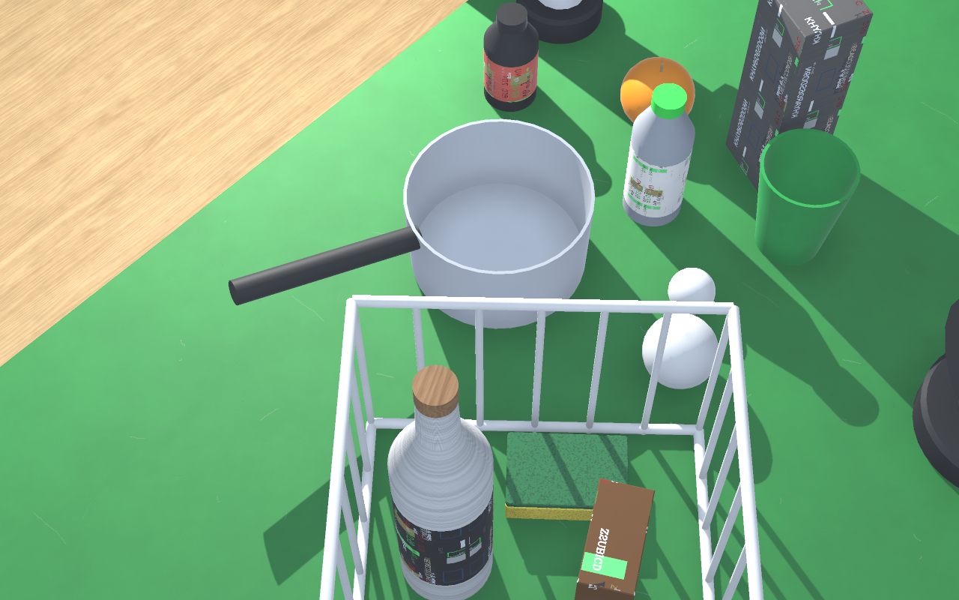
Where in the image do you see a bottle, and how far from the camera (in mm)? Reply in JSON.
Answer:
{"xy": [510, 59], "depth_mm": 1344}

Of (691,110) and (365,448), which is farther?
(691,110)

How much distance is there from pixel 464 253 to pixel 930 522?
1.564 ft

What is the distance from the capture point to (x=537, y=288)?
1.227 m

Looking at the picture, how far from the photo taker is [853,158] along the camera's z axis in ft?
4.056

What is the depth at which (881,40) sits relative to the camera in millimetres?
1457

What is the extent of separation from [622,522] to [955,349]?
332 mm

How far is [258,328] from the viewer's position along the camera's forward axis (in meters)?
1.277

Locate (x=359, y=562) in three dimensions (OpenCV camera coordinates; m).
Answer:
(-0.096, 0.210, 1.119)

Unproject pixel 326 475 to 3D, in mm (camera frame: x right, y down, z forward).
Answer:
(-131, 150, 1199)

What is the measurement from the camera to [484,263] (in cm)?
130.8

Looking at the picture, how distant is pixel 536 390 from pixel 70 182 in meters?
1.474

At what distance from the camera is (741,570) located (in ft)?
3.234

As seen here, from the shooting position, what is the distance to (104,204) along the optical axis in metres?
2.369

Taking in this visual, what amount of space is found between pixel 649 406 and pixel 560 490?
0.103m

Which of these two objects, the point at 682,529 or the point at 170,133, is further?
the point at 170,133

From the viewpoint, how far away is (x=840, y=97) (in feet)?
4.150

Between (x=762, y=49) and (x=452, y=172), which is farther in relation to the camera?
(x=452, y=172)
